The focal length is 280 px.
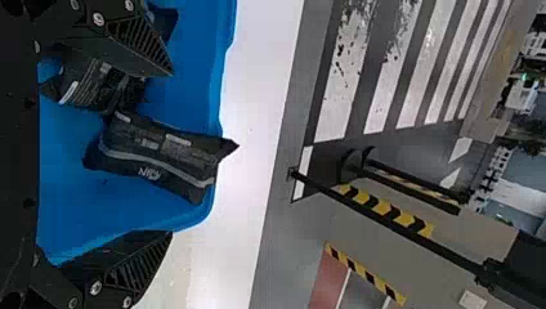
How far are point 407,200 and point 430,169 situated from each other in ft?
9.680

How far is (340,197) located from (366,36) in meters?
1.160

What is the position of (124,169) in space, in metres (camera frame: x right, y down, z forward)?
(-0.146, 0.016, 0.273)

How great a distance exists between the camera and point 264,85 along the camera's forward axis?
42.2 centimetres

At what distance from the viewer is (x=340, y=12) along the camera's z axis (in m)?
1.663

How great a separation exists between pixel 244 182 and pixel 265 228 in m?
1.541

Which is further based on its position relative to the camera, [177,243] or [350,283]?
[350,283]

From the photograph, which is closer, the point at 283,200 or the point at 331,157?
the point at 283,200

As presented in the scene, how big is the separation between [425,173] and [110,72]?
5.195 metres

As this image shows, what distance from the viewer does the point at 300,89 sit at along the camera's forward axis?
1658mm

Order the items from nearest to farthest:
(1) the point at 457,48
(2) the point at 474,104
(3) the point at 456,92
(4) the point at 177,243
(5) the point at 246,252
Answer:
(4) the point at 177,243, (5) the point at 246,252, (1) the point at 457,48, (3) the point at 456,92, (2) the point at 474,104

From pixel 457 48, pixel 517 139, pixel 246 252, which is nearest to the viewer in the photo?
pixel 246 252

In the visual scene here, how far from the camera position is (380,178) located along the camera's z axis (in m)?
2.270

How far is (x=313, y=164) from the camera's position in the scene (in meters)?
2.061

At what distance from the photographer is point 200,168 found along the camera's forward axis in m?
0.273

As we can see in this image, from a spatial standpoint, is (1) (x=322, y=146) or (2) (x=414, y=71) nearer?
(1) (x=322, y=146)

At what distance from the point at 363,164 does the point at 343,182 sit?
1.121 feet

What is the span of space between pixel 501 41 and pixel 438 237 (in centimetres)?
520.7

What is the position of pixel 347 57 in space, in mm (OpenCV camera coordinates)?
(498, -651, 1879)

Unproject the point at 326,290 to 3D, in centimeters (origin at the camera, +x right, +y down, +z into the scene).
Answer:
(62.3, 160.9, 325.4)

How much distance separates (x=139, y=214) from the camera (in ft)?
0.975

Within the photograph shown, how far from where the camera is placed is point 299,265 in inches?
99.34

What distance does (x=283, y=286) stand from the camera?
96.60 inches
